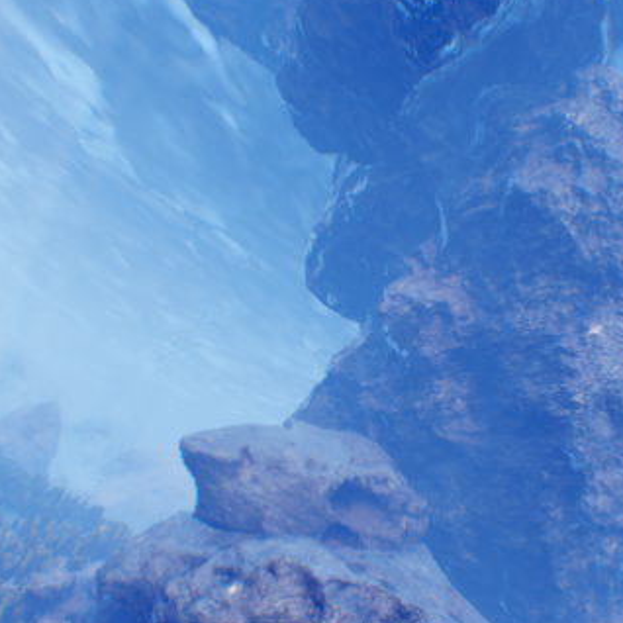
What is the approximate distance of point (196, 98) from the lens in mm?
18277

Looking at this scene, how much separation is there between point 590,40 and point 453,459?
720 cm

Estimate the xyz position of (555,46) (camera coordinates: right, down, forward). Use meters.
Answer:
(3.84, -4.10, 9.68)

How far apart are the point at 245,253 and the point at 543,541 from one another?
1855cm

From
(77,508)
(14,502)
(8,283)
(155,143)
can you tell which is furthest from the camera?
(8,283)

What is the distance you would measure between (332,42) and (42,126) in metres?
18.1

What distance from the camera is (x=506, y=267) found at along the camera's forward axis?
10.3 metres

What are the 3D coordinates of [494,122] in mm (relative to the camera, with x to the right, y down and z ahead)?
(3100, -3119, 10408)

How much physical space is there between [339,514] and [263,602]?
3065 mm

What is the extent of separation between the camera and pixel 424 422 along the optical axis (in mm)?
10850

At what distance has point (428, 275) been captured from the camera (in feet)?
36.5

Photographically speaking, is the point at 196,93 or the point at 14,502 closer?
the point at 14,502

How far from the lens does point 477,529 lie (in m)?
10.3

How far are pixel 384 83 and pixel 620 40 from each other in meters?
4.15

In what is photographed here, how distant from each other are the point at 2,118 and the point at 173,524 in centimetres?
2146

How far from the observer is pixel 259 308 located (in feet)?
101

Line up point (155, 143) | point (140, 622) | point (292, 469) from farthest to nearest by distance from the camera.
1. point (155, 143)
2. point (292, 469)
3. point (140, 622)

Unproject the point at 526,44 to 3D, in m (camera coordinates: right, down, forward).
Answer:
(3.33, -4.06, 9.59)

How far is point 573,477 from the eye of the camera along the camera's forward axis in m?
8.99

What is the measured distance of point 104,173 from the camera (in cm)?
2577

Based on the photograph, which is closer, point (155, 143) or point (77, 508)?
point (77, 508)

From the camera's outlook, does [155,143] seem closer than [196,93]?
No

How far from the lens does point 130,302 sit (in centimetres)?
4137
